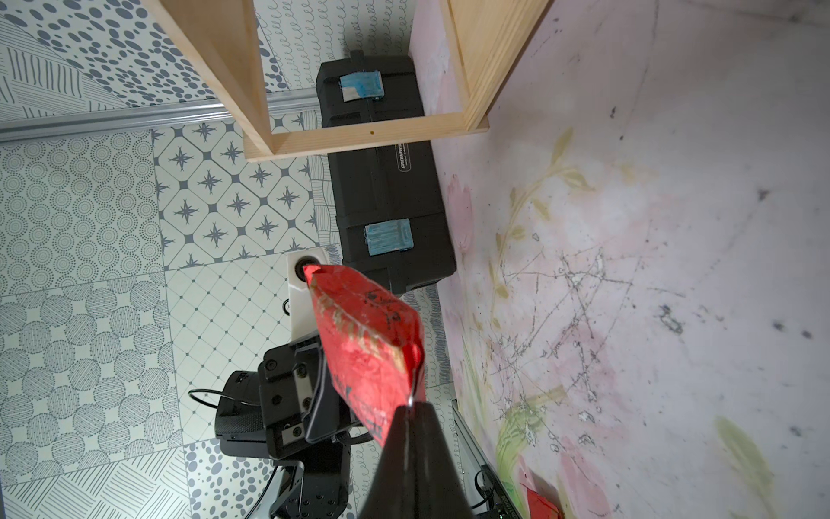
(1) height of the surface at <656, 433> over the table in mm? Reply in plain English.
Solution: Relative to the table, the height of the surface at <656, 433> is 0 mm.
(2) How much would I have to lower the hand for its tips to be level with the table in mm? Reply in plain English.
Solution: The fingertips are 129 mm off the table.
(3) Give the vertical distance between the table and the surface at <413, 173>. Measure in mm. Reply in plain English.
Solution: Relative to the table, the height of the surface at <413, 173> is 44 mm.
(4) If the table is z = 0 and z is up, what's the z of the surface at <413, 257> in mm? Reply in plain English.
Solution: Measured up from the table, the surface at <413, 257> is at 70 mm.
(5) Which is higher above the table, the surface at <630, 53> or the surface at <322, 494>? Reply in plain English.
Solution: The one that's higher is the surface at <322, 494>.
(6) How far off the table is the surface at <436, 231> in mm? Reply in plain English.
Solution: The surface at <436, 231> is 25 mm above the table.
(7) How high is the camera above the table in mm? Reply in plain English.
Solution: The lens's height over the table is 134 mm.
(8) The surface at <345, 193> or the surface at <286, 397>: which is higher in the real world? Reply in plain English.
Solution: Of the surface at <345, 193> and the surface at <286, 397>, the surface at <286, 397> is higher.
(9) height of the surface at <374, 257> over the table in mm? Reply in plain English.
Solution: Measured up from the table, the surface at <374, 257> is at 130 mm.
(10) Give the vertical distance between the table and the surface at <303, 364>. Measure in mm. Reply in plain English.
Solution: Measured up from the table, the surface at <303, 364> is at 195 mm.
